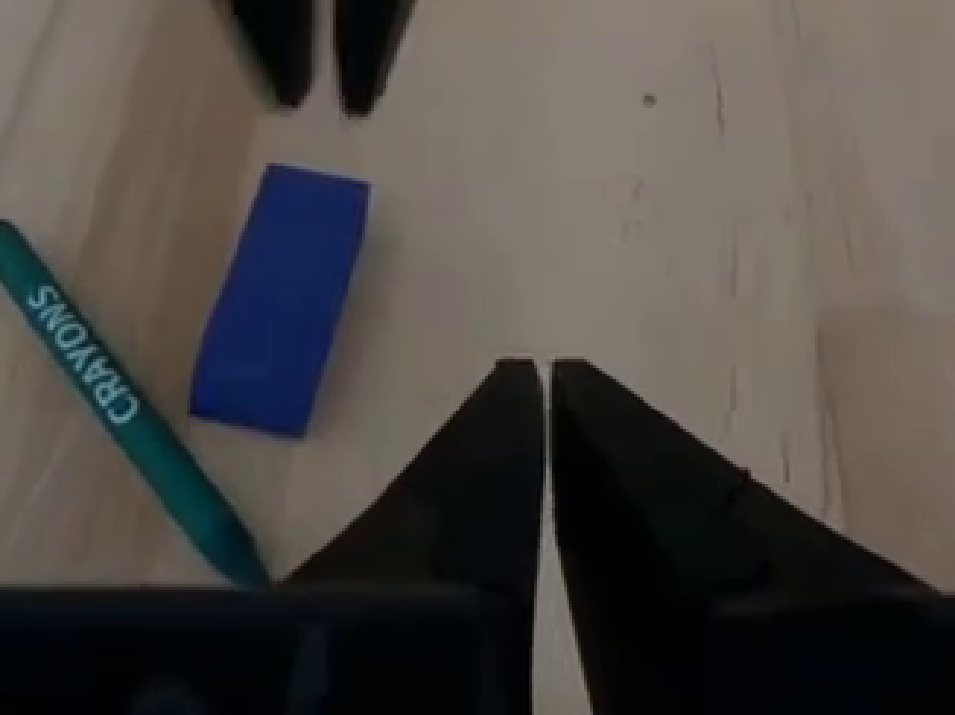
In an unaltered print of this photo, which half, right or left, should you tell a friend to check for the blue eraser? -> left
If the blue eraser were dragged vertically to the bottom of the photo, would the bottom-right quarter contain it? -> no
